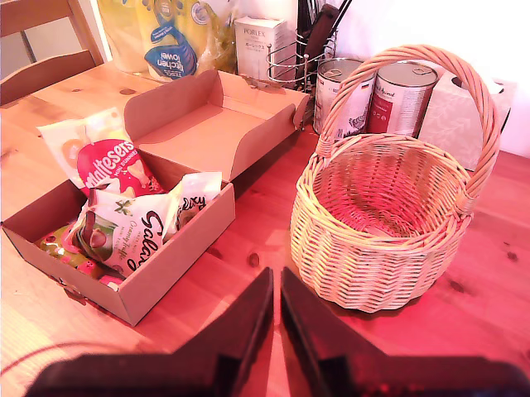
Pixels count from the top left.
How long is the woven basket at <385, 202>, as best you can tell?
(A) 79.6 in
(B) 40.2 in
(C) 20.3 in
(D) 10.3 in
D

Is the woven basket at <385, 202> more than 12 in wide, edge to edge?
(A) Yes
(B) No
B

